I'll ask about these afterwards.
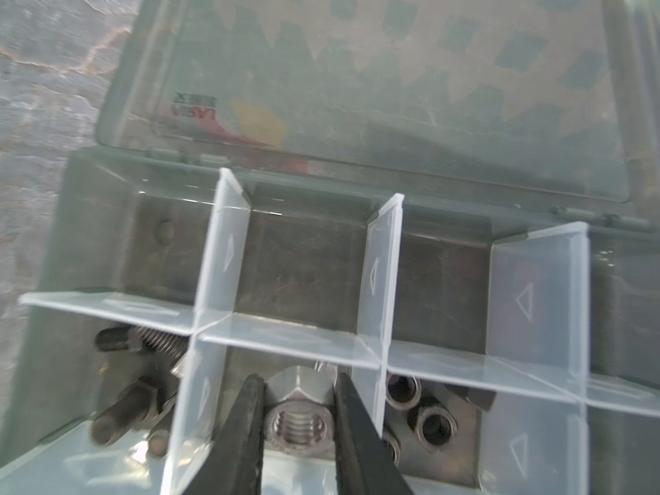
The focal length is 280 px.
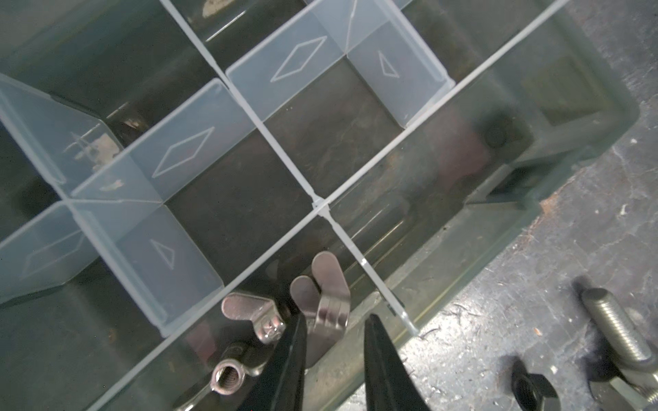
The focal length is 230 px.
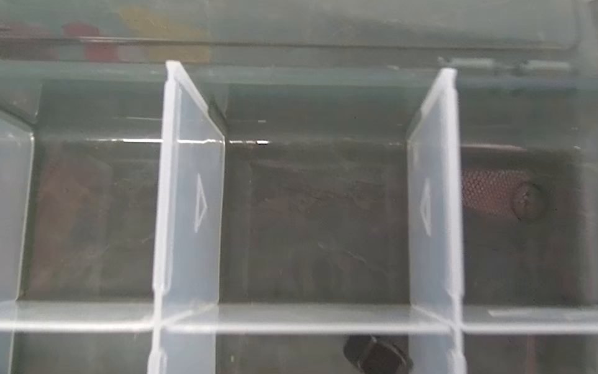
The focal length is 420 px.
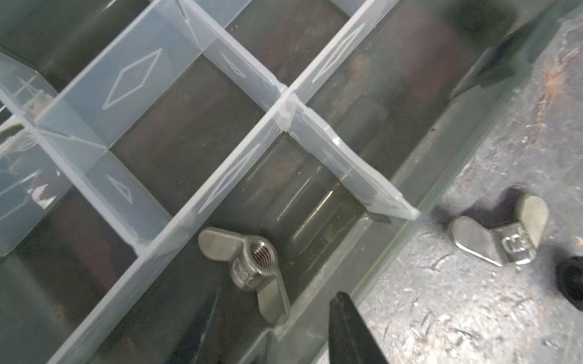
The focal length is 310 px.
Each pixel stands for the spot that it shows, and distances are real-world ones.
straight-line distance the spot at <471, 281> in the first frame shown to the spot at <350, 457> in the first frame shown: 13.1 centimeters
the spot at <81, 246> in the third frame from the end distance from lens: 11.6 centimeters
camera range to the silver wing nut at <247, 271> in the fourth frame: 14.1 centimeters
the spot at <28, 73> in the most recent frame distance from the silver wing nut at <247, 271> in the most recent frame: 14.3 centimeters
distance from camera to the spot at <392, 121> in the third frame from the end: 15.0 centimeters
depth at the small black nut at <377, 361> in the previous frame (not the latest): 14.4 centimeters
